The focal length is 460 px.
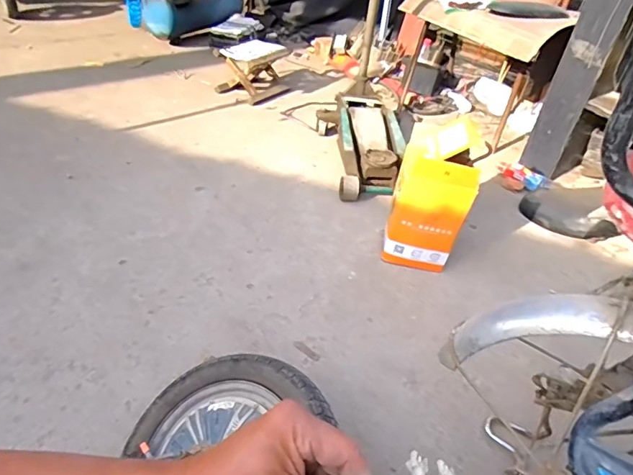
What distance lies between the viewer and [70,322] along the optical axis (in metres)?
0.971

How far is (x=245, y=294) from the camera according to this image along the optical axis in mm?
1078

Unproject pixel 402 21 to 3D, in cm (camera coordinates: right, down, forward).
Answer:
(41.9, -106.5, 227.8)

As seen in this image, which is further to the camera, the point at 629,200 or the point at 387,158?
the point at 387,158

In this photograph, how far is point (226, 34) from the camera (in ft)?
7.457

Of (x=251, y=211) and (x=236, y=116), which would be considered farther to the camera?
(x=236, y=116)

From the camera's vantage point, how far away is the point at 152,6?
2429mm

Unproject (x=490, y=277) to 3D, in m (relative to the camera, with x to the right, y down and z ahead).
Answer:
(0.442, 0.102, 1.195)

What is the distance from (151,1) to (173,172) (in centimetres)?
142.0

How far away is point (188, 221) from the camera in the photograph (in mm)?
1312

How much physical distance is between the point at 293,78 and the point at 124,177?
1084 millimetres

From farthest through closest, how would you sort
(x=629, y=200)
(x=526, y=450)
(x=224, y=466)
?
(x=526, y=450) > (x=629, y=200) > (x=224, y=466)

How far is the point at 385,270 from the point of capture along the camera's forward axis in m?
1.171

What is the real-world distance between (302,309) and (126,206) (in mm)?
681

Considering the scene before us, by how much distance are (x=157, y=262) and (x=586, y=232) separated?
115.9 centimetres

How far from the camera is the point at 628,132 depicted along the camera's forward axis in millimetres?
386

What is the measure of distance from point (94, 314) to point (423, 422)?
0.730 m

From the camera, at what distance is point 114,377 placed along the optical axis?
88.4 cm

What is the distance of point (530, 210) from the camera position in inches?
55.43

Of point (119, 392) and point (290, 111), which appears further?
point (290, 111)

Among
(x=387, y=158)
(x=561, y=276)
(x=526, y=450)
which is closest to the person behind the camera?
(x=526, y=450)

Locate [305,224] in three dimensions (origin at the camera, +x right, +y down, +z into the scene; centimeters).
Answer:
(-3.4, -3.6, 130.8)

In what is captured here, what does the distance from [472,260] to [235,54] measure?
49.47 inches
